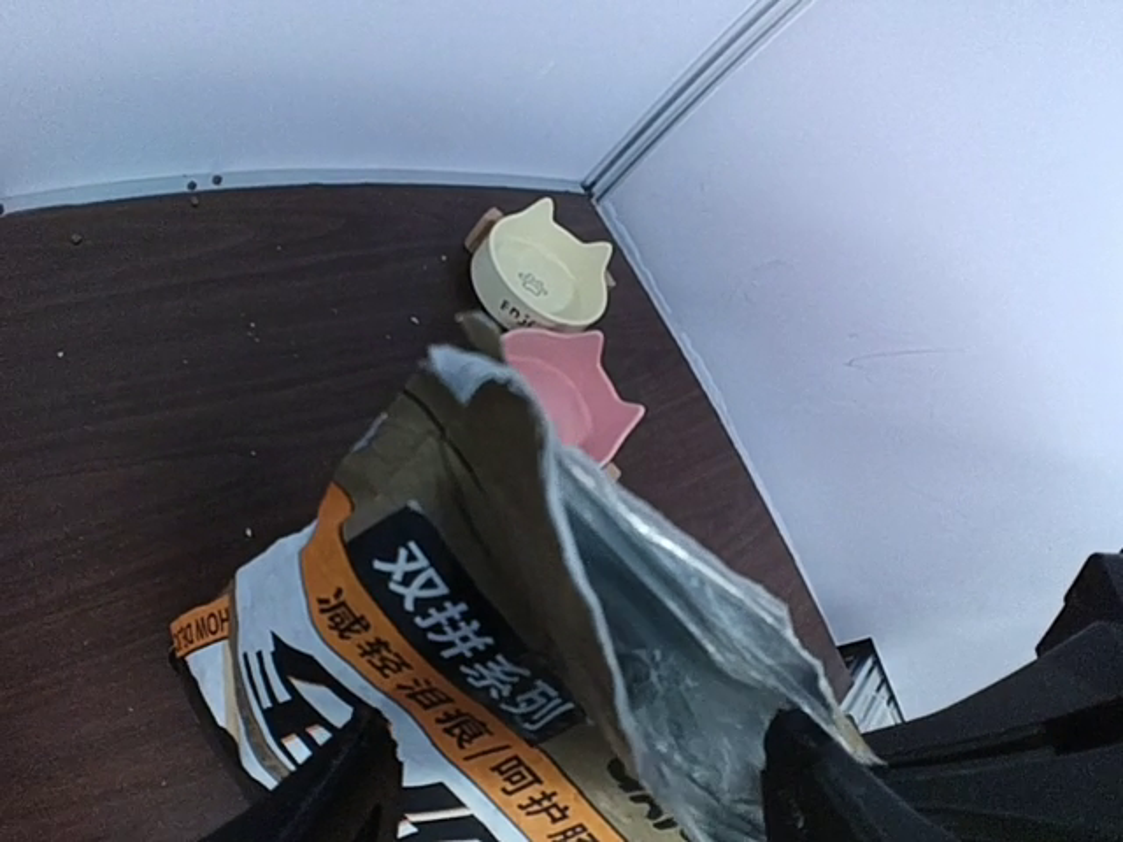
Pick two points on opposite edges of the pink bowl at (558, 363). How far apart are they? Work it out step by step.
Physical size ~ 11.3 cm
Opposite edges: (543, 330), (621, 445)
Size in pixels = sqrt((621 - 543)**2 + (445 - 330)**2) = 139 px
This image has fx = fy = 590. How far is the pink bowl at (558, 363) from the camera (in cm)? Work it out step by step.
Distance from the camera = focal length * physical size / size in pixels = 590 * 11.3 / 139 = 48.0 cm
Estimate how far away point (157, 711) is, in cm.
24.4
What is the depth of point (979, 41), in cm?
41.0
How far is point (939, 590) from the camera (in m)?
0.595
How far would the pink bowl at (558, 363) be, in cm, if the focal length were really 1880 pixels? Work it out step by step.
Distance from the camera = focal length * physical size / size in pixels = 1880 * 11.3 / 139 = 152.8 cm
